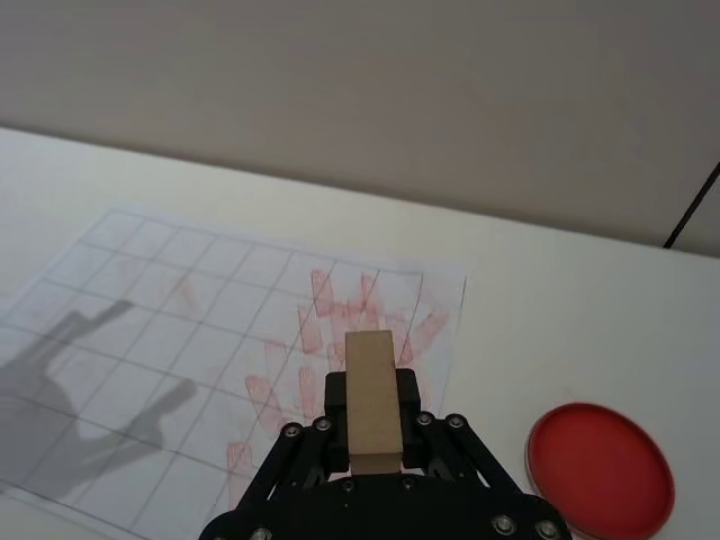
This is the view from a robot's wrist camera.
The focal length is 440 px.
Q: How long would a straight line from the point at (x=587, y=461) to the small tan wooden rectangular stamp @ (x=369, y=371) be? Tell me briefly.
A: Looks like 15.0 cm.
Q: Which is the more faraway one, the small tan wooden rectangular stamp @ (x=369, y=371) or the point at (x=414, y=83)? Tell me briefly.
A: The point at (x=414, y=83) lies farther out.
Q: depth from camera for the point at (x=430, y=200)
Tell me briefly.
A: The camera is 38.0 cm from the point at (x=430, y=200).
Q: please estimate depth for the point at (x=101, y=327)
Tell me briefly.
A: Estimated at 28.6 cm.
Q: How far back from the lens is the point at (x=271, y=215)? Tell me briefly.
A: 35.4 cm, roughly.
